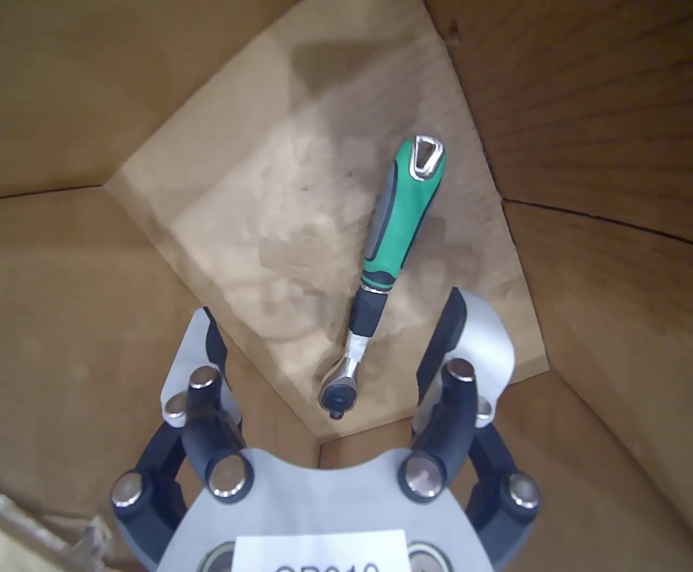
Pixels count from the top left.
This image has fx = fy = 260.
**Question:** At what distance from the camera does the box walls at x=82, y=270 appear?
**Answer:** 139 millimeters

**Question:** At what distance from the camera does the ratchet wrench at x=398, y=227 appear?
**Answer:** 152 millimeters

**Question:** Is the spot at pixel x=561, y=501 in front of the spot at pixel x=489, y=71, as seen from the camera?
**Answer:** no

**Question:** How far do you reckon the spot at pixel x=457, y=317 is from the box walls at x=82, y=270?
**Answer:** 194 millimeters

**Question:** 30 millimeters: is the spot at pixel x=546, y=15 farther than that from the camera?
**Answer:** yes

